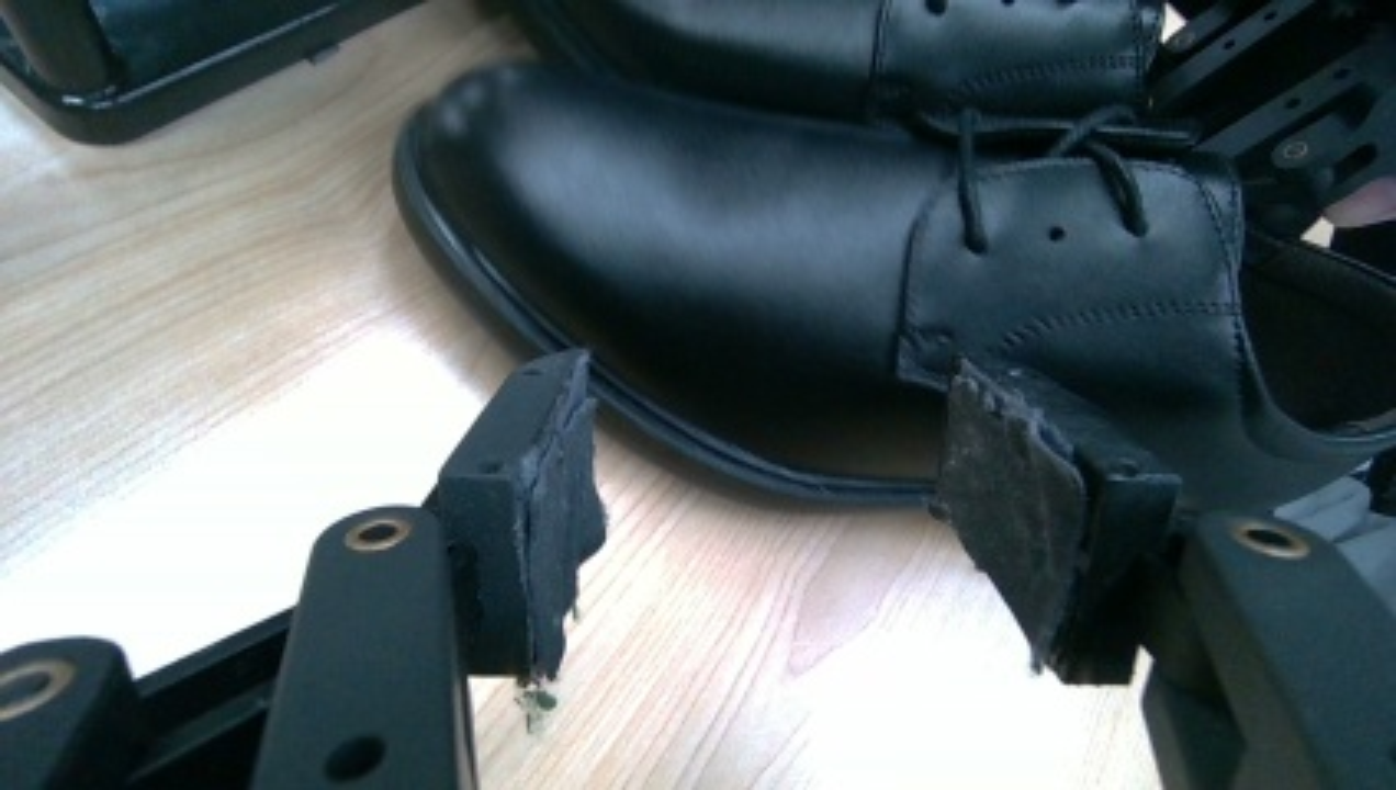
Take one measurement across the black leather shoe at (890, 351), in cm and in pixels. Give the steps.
Physical span ≈ 9.9 cm
Opposite edges: (876, 503), (910, 136)
Span in pixels = √((910 - 876)² + (503 - 136)²) = 369 px
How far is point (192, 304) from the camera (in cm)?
17.7
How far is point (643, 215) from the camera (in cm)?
17.3
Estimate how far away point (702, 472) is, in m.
0.205
